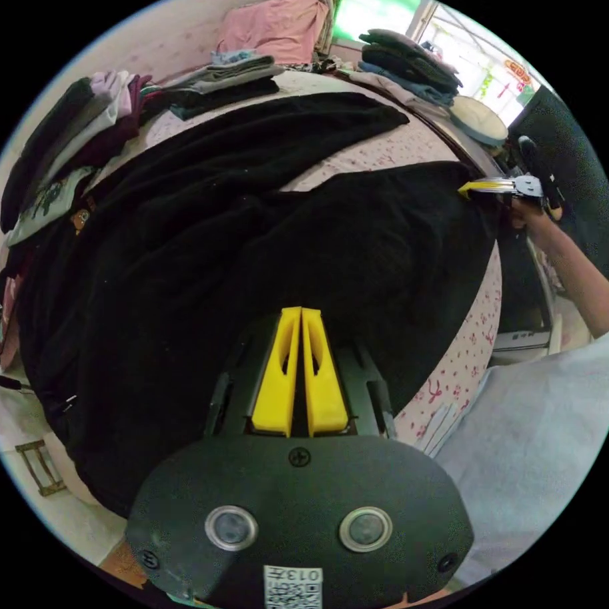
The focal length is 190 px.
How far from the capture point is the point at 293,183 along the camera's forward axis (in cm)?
23.2

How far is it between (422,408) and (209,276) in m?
0.291

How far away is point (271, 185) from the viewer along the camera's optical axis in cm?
21.3

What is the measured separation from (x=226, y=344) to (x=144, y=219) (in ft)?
0.594

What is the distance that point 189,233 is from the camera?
0.170 metres

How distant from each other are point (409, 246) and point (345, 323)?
140 mm

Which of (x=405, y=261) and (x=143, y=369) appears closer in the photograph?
(x=143, y=369)

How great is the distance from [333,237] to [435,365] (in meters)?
0.205

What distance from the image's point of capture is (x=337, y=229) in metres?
0.206

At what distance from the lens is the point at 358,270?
20.0cm

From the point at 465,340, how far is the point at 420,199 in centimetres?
23.3

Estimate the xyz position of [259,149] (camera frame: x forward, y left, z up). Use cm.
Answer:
(22.2, 6.7, 23.4)

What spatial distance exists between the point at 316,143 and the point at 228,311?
1.001 ft

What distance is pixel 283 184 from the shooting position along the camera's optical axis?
222 mm

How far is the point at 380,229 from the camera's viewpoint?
0.710ft

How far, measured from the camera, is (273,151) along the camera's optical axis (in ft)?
0.742

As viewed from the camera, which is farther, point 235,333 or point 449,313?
point 449,313

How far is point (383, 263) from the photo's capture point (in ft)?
0.679

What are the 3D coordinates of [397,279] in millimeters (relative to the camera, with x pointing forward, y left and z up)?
(207, -111, 31)

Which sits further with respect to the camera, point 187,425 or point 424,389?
point 424,389

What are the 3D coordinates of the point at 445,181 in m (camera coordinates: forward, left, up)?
(0.277, -0.297, 0.260)
